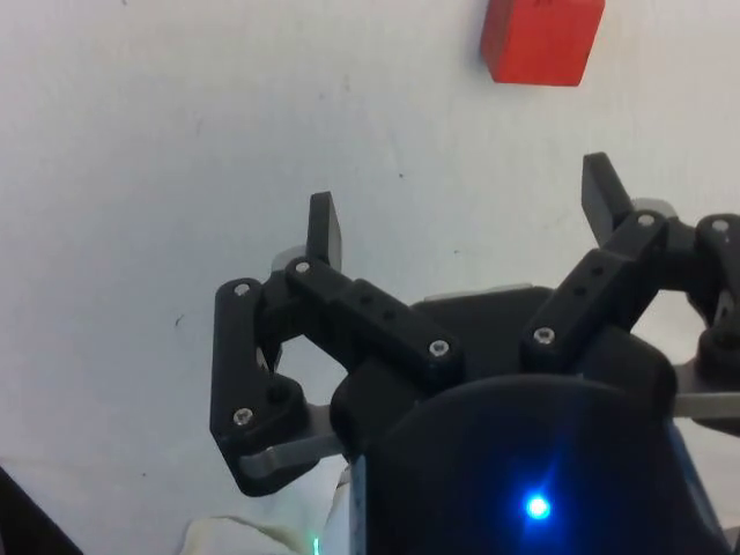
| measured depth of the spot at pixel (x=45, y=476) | 0.696 m. |
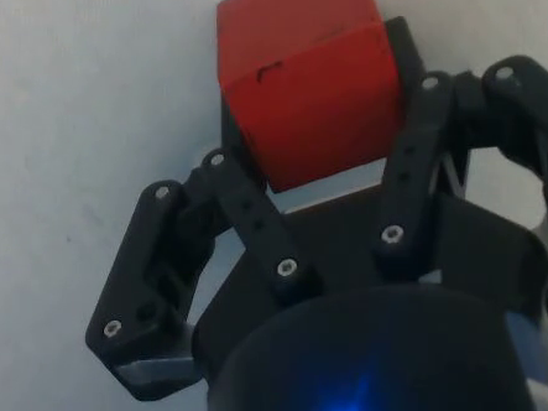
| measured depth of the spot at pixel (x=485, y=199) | 0.345 m. |
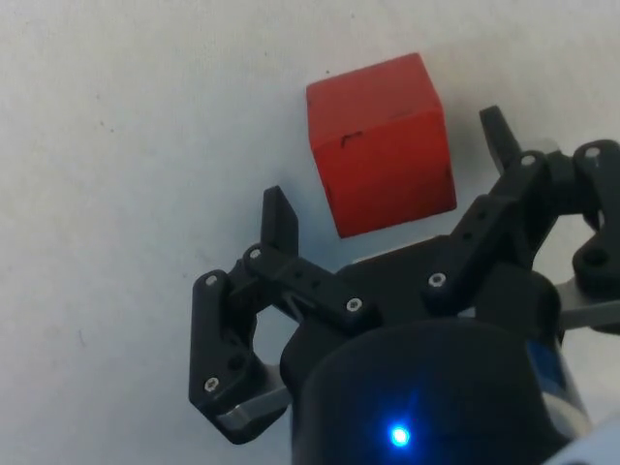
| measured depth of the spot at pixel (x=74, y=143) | 0.274 m. |
